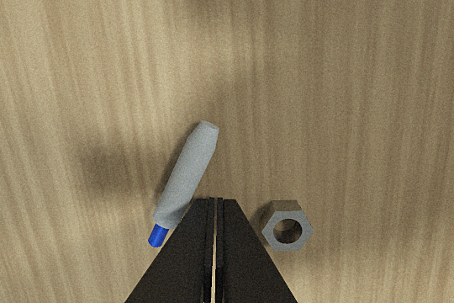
The nut at (290, 235): offset from the fingertips, in the hand frame?
2.8 cm right, 1.1 cm down, 0.1 cm forward

The plug at (183, 180): offset from the fingertips, in the hand frame?
1.0 cm left, 1.4 cm up, 0.4 cm back

The surface at (237, 91): offset from the fingertips, in the hand frame?
0.7 cm right, 4.1 cm up, 0.7 cm forward

The surface at (39, 23): offset from the fingertips, in the hand frame?
5.5 cm left, 6.2 cm up, 0.8 cm forward

